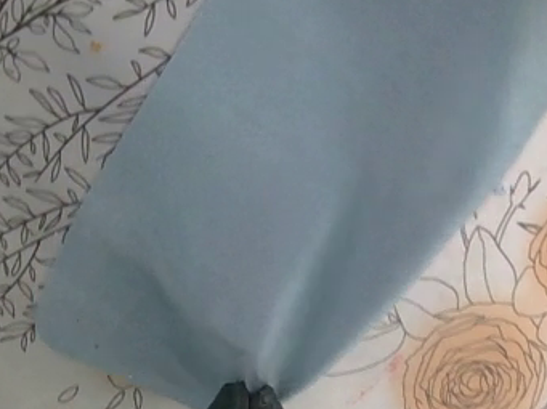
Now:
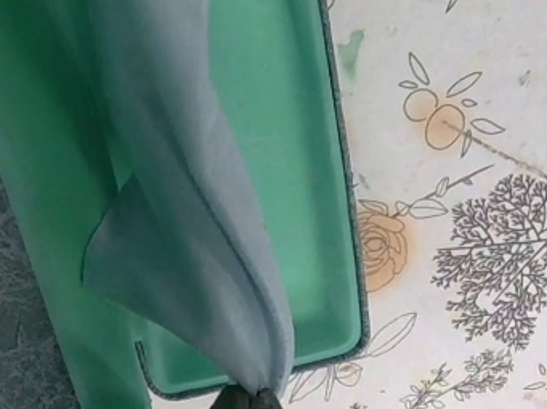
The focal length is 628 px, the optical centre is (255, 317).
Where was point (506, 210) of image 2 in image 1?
out of view
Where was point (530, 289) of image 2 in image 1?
out of view
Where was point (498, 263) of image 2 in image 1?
out of view
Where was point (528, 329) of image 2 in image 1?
out of view
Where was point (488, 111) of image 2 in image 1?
out of view
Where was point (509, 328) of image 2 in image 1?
out of view
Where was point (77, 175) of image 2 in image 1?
out of view
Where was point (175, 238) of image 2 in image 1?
out of view
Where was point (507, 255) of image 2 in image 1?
out of view
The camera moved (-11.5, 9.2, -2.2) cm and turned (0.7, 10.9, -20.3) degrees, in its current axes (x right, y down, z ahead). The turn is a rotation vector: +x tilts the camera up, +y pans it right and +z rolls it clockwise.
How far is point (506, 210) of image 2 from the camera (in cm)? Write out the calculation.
In image 1: out of view, so can't triangulate
Estimated depth ≈ 19.3 cm
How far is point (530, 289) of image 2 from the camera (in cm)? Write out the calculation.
In image 1: out of view, so can't triangulate
Estimated depth ≈ 20.6 cm
